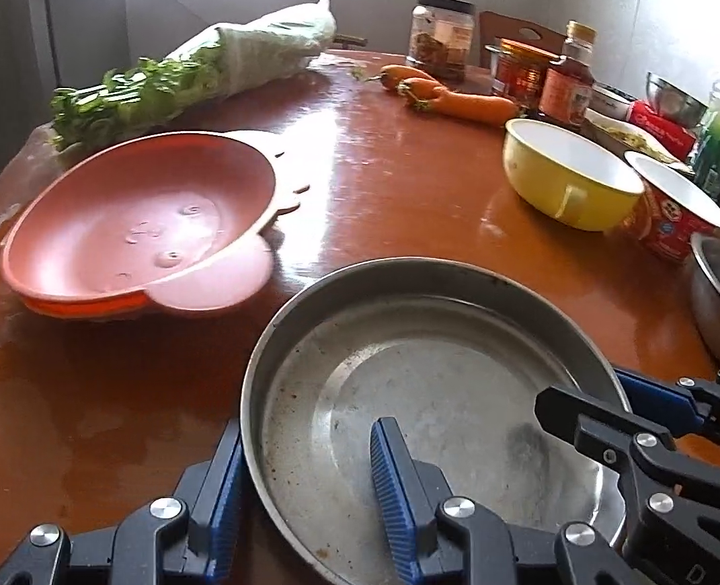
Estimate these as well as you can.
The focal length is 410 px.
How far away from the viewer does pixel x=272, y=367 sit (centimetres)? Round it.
13
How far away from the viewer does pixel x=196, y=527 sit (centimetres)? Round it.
7
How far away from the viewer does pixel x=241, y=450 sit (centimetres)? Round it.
10
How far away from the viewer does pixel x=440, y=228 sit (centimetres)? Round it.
24
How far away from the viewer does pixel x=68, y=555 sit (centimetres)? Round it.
5
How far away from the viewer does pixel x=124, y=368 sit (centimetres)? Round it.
14
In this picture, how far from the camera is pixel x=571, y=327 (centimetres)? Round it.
15
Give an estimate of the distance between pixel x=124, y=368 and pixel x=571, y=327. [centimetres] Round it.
18
